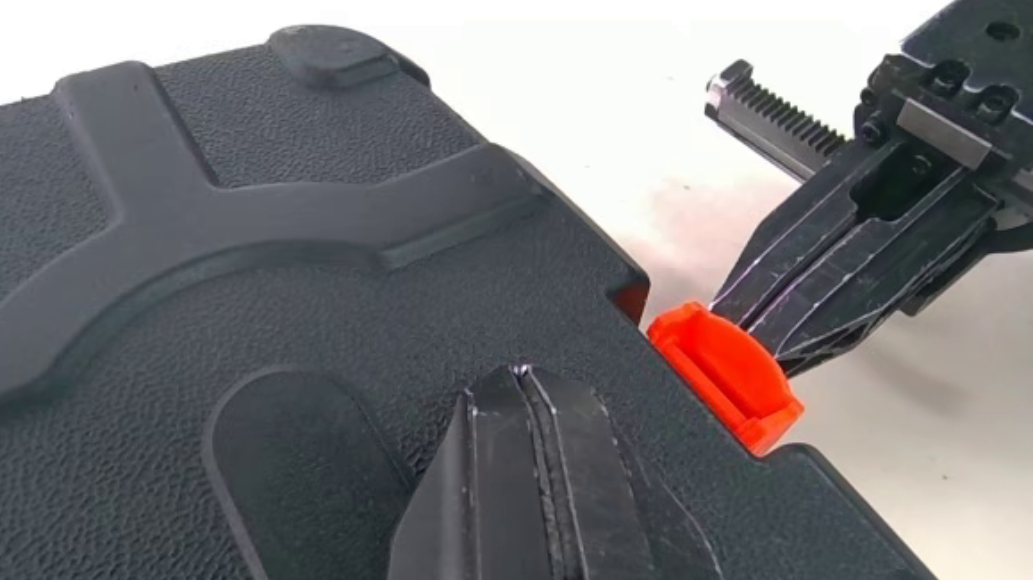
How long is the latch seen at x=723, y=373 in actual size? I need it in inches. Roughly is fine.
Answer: That's around 1 in.
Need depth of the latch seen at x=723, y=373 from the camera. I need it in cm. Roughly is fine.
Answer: Looks like 12 cm.
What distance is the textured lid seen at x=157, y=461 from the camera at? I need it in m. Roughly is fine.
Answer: Looks like 0.10 m.
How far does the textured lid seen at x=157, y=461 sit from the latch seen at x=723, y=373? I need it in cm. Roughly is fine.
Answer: roughly 9 cm
